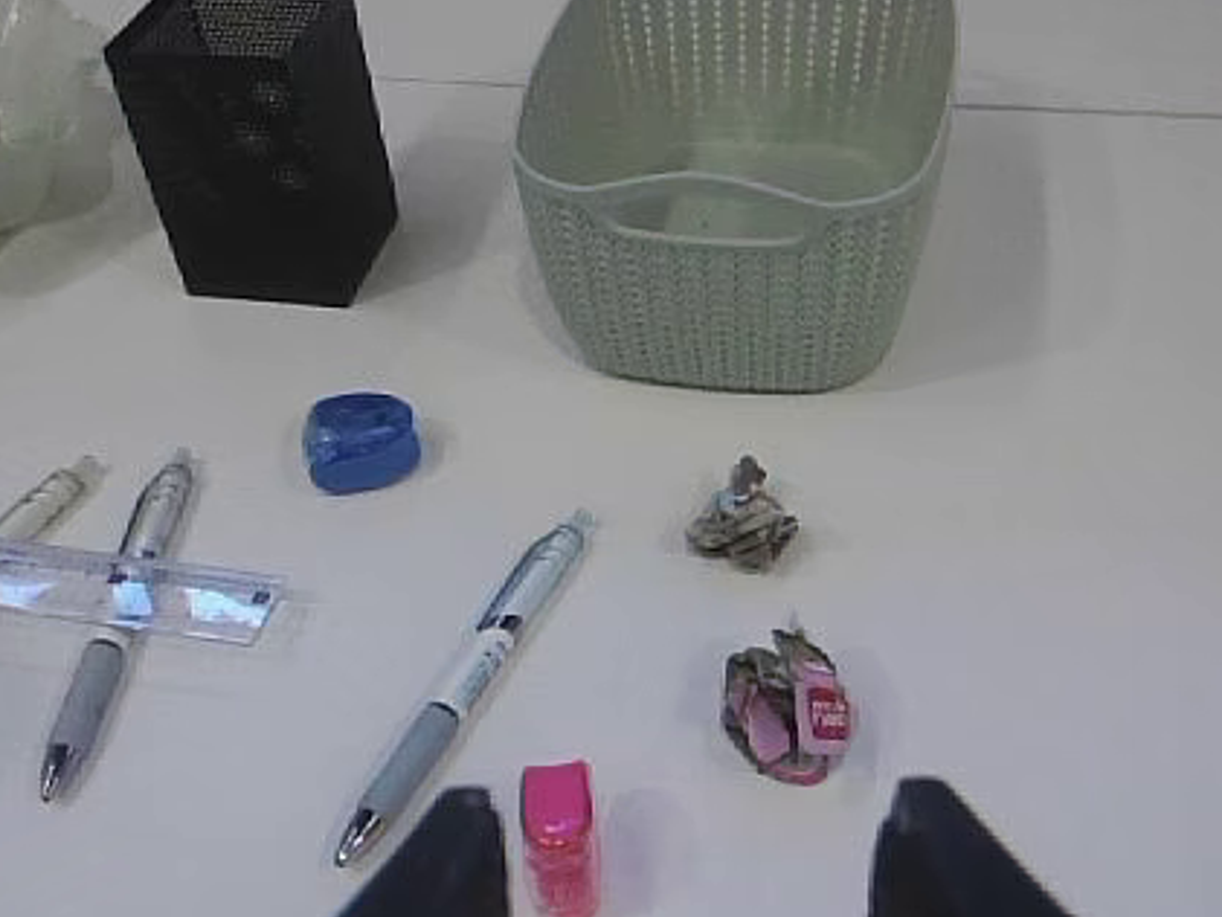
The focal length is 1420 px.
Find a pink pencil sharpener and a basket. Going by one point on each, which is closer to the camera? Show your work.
Pink pencil sharpener: at (555, 790), depth ≈ 37.4 cm
Basket: at (730, 143), depth ≈ 66.8 cm
Comparison: 37.4 < 66.8
Closer: pink pencil sharpener
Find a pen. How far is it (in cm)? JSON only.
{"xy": [555, 552], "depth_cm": 47.6}
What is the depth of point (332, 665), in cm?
45.6
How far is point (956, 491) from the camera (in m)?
0.503
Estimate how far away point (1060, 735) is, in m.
0.426
